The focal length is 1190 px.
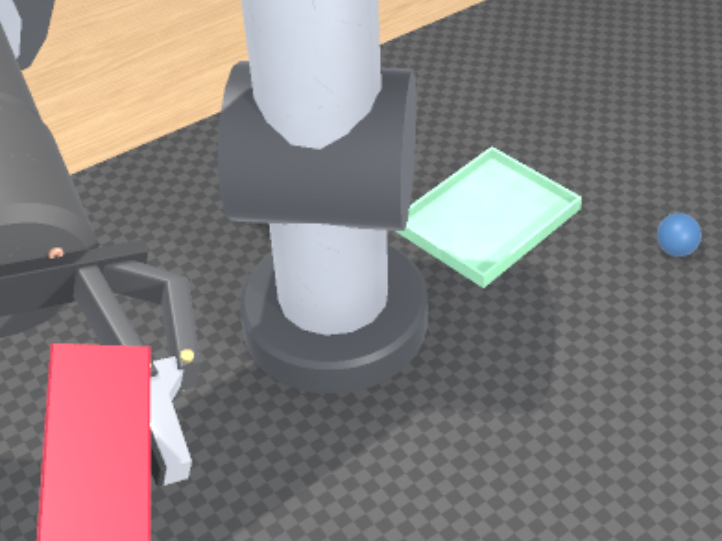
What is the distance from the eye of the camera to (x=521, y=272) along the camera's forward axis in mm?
960

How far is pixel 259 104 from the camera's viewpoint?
0.75 m

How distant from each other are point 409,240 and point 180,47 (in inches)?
66.09

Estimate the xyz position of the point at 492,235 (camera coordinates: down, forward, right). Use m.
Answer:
(-0.029, 0.986, 0.109)

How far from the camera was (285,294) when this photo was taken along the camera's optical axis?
86.8cm

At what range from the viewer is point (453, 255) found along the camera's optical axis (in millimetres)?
957

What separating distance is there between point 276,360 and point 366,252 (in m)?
0.11

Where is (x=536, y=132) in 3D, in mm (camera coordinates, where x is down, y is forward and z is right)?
(-127, 1084, 161)

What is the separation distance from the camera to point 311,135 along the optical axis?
0.74m

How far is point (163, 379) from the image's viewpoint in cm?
40.2

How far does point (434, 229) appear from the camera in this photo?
0.99m

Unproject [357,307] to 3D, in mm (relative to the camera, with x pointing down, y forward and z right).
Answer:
(26, 860, -2)

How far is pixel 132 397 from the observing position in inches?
13.74

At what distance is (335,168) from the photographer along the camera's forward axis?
29.46 inches
